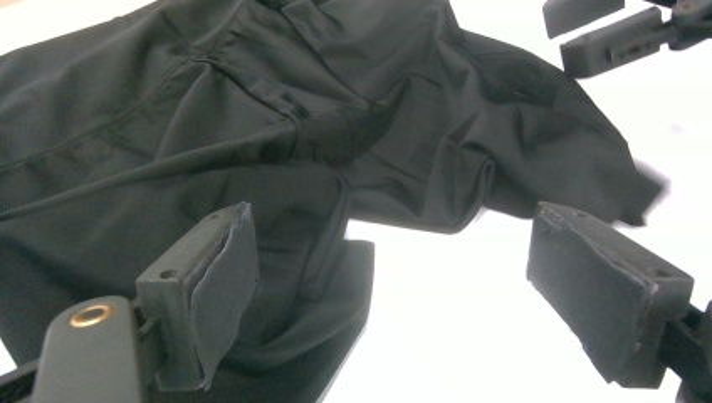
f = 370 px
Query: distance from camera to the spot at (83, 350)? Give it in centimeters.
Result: 5.5 cm
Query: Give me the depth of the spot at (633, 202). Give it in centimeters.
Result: 20.6 cm
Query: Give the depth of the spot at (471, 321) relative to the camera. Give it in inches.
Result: 6.3 in
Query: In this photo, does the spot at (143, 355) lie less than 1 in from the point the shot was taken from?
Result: No
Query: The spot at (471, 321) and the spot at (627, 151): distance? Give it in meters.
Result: 0.153 m
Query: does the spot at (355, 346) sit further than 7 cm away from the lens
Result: Yes
